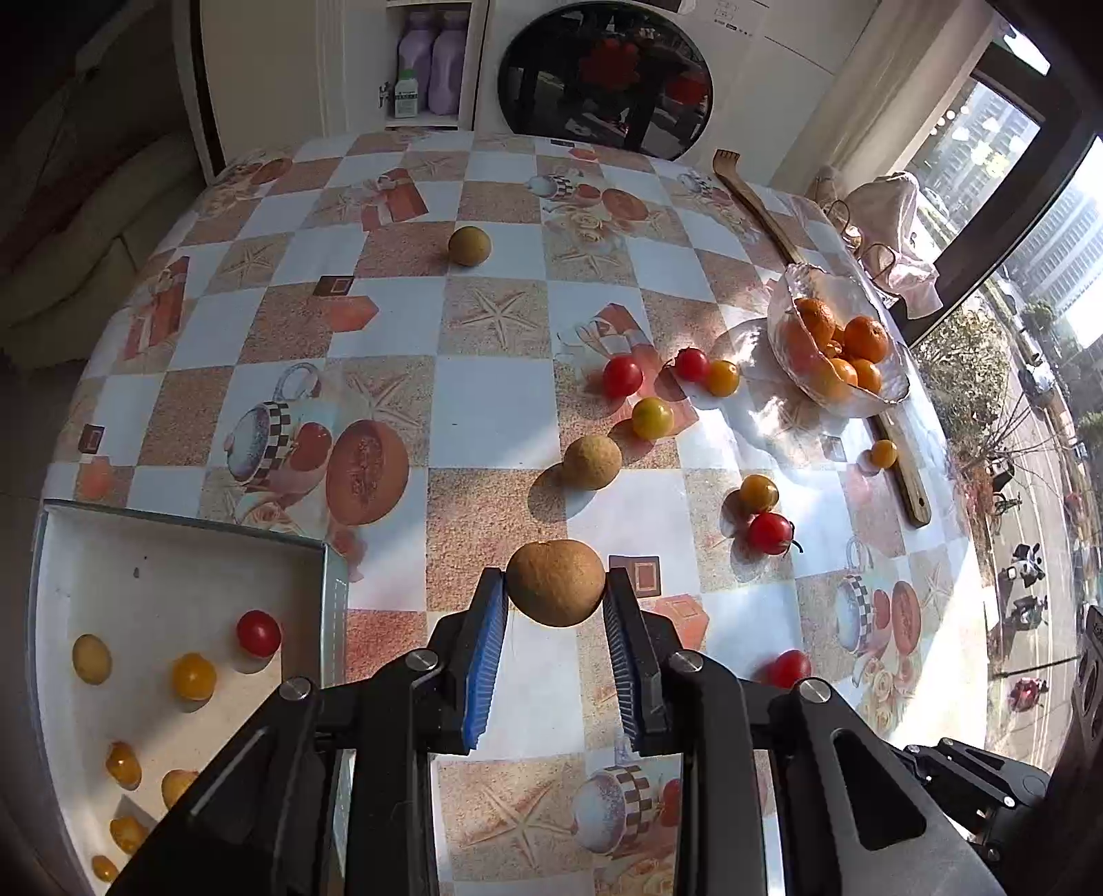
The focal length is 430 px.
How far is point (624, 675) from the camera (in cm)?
8.1
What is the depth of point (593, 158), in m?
0.345
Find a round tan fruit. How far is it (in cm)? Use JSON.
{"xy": [553, 579], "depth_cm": 10.8}
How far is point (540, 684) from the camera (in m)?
0.164
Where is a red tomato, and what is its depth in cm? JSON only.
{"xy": [258, 633], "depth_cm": 13.1}
